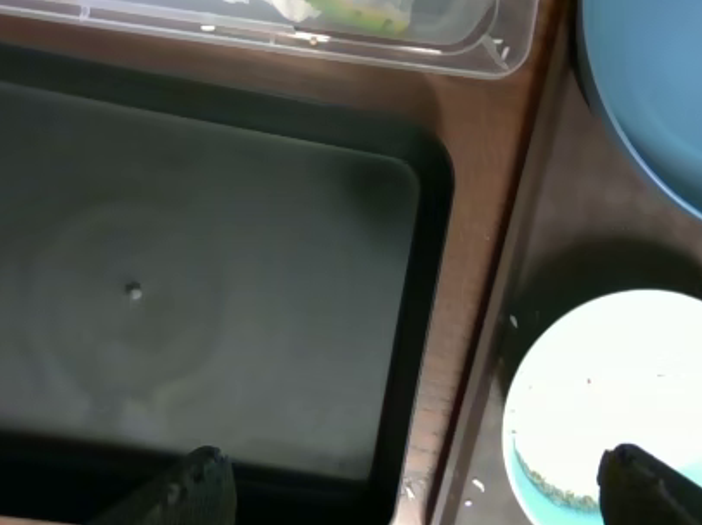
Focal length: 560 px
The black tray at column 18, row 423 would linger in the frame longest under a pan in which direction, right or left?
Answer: Left
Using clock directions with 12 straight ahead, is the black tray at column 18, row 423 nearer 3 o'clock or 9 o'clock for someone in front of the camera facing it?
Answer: 3 o'clock
